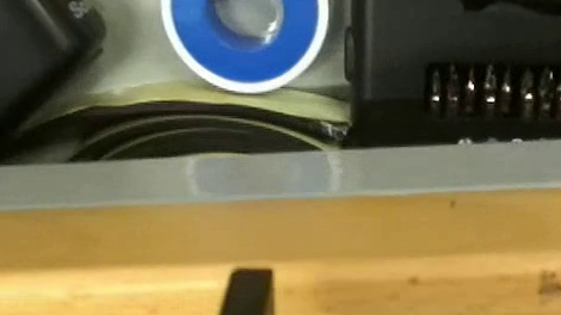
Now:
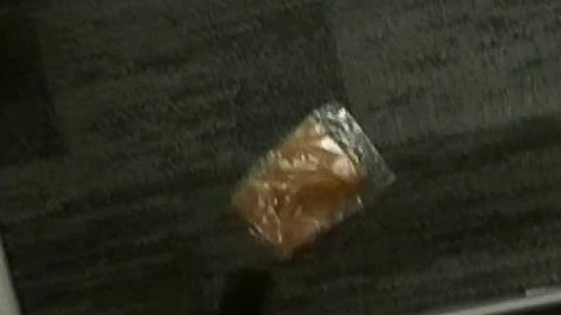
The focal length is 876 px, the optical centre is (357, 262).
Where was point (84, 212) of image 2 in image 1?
out of view
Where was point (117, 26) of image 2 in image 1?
out of view
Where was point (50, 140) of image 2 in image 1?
out of view
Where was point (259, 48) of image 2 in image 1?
out of view
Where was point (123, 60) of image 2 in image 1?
out of view
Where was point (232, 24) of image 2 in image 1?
out of view
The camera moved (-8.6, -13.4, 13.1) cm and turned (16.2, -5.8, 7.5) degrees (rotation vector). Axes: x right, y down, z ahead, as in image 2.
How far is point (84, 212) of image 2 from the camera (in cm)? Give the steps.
In image 1: out of view, so can't triangulate
Depth by eye ≈ 101.0 cm
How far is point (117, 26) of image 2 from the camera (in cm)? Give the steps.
In image 1: out of view, so can't triangulate
Depth by eye ≈ 97.9 cm
